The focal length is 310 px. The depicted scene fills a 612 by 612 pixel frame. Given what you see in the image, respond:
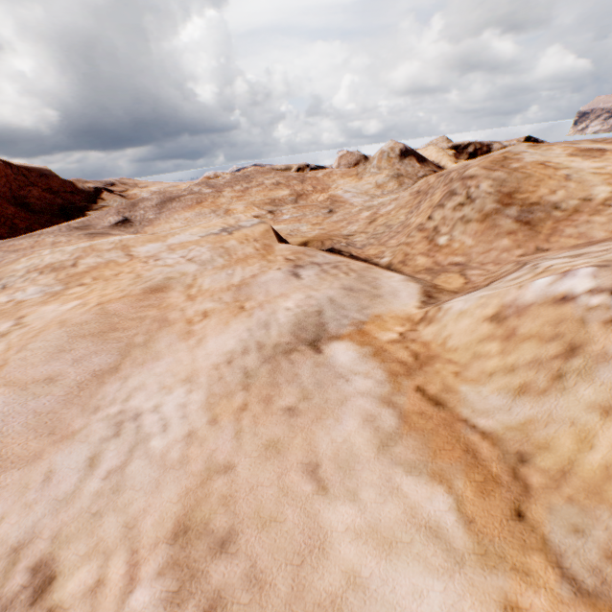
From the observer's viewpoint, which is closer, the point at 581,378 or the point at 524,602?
the point at 524,602

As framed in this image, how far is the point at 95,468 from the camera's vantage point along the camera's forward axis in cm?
237

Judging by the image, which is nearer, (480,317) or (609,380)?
(609,380)

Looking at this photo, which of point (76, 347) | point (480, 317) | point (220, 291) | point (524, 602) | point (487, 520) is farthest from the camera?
point (220, 291)

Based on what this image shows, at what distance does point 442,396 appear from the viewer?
252cm

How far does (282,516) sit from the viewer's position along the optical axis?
1.93 metres

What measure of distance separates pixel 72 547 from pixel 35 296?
4.98m

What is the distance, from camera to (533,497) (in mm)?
1789

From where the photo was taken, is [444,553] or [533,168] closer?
[444,553]

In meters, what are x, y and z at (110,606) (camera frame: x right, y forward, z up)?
(-1.05, 1.64, -1.61)

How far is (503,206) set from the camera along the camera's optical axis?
544 centimetres

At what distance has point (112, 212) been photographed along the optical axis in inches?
618

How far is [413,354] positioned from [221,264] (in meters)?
4.09

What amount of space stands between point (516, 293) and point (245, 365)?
278 centimetres

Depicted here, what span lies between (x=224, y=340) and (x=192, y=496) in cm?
180

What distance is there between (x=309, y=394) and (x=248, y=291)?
2.43 metres

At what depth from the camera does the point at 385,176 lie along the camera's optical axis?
20809 millimetres

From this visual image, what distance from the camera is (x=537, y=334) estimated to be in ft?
8.35

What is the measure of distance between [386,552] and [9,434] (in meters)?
3.23

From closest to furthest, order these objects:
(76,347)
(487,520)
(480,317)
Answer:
1. (487,520)
2. (480,317)
3. (76,347)

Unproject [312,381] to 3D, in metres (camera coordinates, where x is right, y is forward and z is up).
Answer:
(0.06, 2.91, -0.71)

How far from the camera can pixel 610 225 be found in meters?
4.38

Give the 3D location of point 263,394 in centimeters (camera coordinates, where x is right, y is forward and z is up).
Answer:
(-39, 282, -81)
